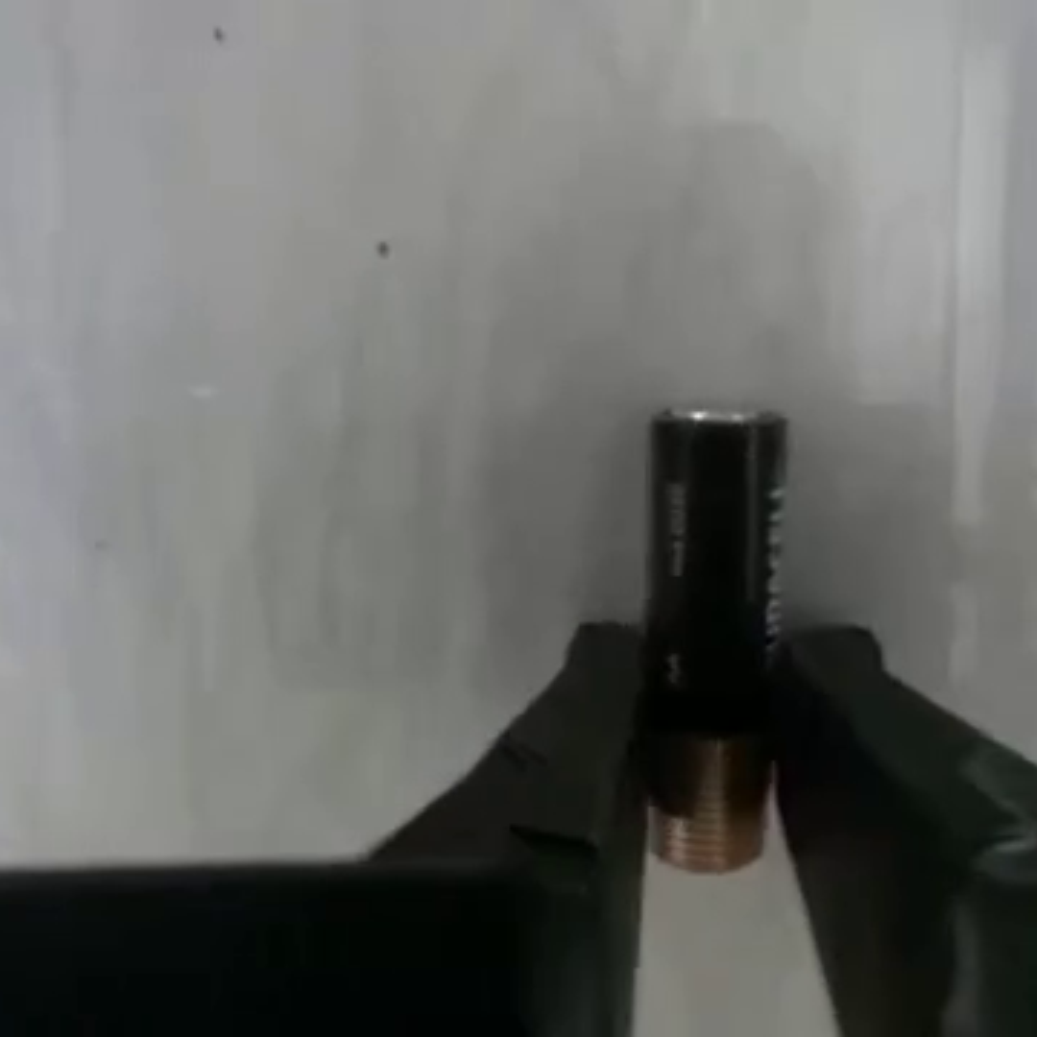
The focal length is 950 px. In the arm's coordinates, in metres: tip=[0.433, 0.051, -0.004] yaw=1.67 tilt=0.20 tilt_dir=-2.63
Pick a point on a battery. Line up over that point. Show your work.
Battery: at (718, 542)
Going straight down, the gripper lands at: (716, 678)
Gap right in the image ~ 0.000 m
Gap up in the image ~ 0.018 m
Image right, in the arm's axes = (cos(yaw), sin(yaw)) = (cos(1.67), sin(1.67)) = (-0.099, 0.995)
Image up, in the arm's axes = (-sin(yaw), cos(yaw)) = (-0.995, -0.099)
Move = gap right * image right + gap up * image up = 0.000 * (-0.099, 0.995) + 0.018 * (-0.995, -0.099) = (-0.018, -0.002) m
Goal = tip + move = (0.433, 0.051) + (-0.018, -0.002) = (0.415, 0.049) m
Length of the move = sqrt((-0.018)**2 + (-0.002)**2) = 0.018 m
Lined up to begin with (within 0.02 m)? 0.018 < 0.02, so yes
